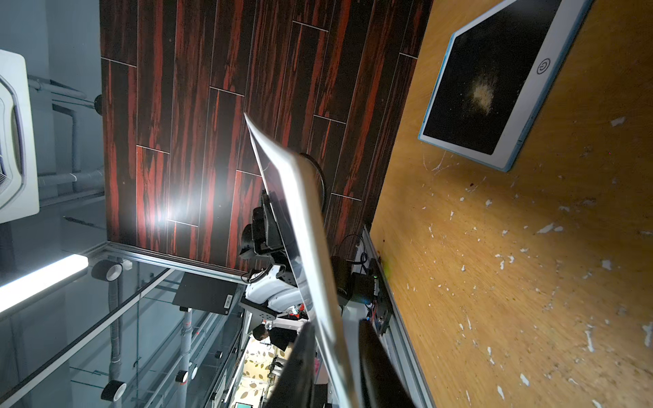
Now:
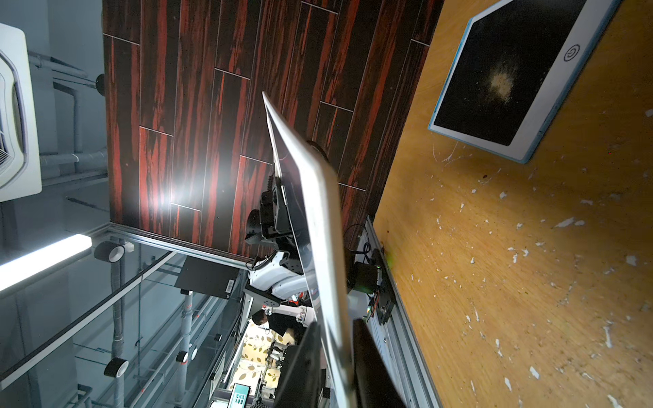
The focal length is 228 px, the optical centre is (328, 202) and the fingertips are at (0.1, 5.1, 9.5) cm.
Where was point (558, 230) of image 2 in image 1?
[540, 236]
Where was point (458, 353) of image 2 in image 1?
[453, 362]
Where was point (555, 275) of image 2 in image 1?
[539, 281]
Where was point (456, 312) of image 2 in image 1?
[450, 321]
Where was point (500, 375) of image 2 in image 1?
[493, 383]
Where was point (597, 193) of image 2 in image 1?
[573, 199]
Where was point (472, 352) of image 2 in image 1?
[466, 360]
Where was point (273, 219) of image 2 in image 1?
[265, 235]
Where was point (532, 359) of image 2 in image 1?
[521, 366]
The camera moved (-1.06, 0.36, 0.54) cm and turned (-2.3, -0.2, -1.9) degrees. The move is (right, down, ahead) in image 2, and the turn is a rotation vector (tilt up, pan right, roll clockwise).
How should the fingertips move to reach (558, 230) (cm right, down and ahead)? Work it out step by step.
Match in image 1: (540, 236)
Lens distortion: small
Corrected for the turn = (540, 236) rotated by (2.3, 0.2, 1.9) degrees = (539, 234)
Parallax in x = 539 − 558 = -19 px
Pixels from centre = 539 − 328 = 211 px
Depth = (focal length × move right − pixels from centre × move ahead) ÷ parallax = (228 × (-1.06) − 211 × 0.54) ÷ (-19) = (-241.68 − 113.94) ÷ (-19) = -355.62 ÷ (-19) = 18.7 cm
Right of the camera ≈ 18.9 cm
Down from the camera ≈ 2.1 cm
From the fingertips = (right, down, depth) − fingertips = (18.9, 2.1, 18.7) − (0.1, 5.1, 9.5) = (18.8, -3.0, 9.2) cm
Between the fingers? no
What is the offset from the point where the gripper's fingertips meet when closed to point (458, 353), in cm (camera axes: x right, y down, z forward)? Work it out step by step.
Match in image 1: (453, 362)
Lens distortion: small
Corrected for the turn = (453, 362) rotated by (2.3, 0.2, 1.9) degrees = (446, 353)
Parallax in x = 446 − 458 = -12 px
Pixels from centre = 446 − 328 = 118 px
Depth = (focal length × move right − pixels from centre × move ahead) ÷ parallax = (228 × (-1.06) − 118 × 0.54) ÷ (-12) = (-241.68 − 63.72) ÷ (-12) = -305.4 ÷ (-12) = 25.4 cm
Right of the camera ≈ 14.5 cm
Down from the camera ≈ 15.6 cm
From the fingertips = (right, down, depth) − fingertips = (14.5, 15.6, 25.4) − (0.1, 5.1, 9.5) = (14.4, 10.5, 15.9) cm
Between the fingers? no
